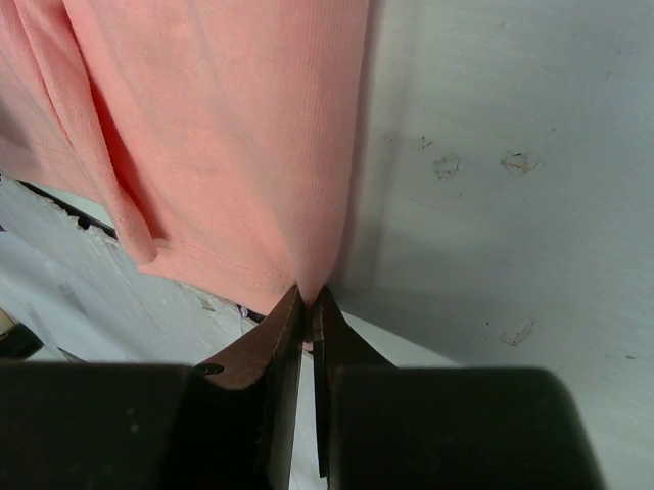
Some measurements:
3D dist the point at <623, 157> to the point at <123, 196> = 15.4 cm.
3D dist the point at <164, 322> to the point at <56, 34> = 19.2 cm.
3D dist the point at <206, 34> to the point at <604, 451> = 16.1 cm.
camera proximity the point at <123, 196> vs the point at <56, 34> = The point at <56, 34>.
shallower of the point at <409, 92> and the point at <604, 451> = The point at <409, 92>.
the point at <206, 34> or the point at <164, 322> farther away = The point at <164, 322>.
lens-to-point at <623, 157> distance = 7.0 cm.
